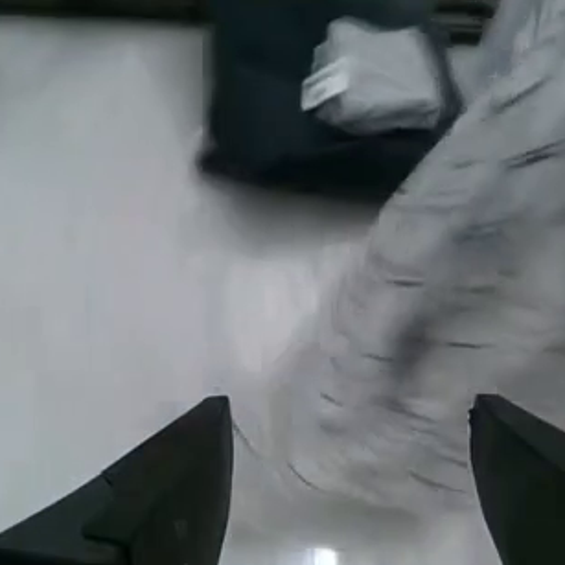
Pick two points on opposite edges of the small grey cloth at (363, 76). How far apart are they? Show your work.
Real size ~ 12.0 cm
Edge pixels: (313, 69), (439, 89)
Apparent size = sqrt((439 - 313)**2 + (89 - 69)**2) = 128 px
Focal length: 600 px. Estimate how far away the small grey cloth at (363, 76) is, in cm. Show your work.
Depth = focal length * real size / apparent size = 600 * 12.0 / 128 = 56.2 cm
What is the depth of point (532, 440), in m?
0.08
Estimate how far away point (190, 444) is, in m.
0.08
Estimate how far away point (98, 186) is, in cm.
53.2
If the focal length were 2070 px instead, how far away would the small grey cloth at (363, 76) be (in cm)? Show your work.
Depth = focal length * real size / apparent size = 2070 * 12.0 / 128 = 194.1 cm
